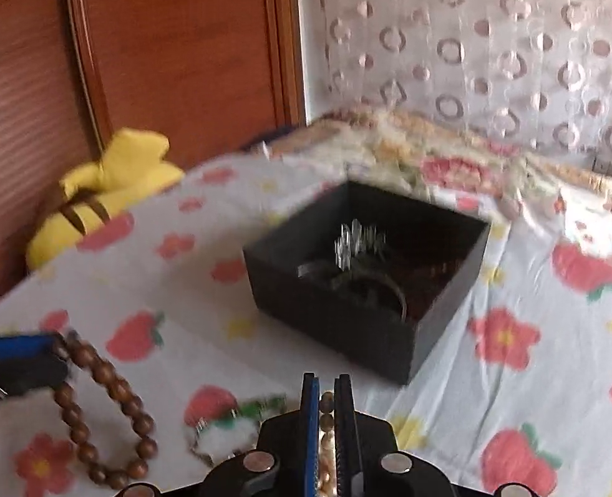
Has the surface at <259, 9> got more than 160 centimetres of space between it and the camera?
no

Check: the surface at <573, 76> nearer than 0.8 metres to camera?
no

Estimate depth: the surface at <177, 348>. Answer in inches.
roughly 10.2 inches

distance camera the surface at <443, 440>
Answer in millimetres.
roughly 186 millimetres

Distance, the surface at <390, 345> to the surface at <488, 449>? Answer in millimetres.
roughly 85 millimetres

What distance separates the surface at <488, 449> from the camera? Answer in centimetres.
roughly 17.6 centimetres

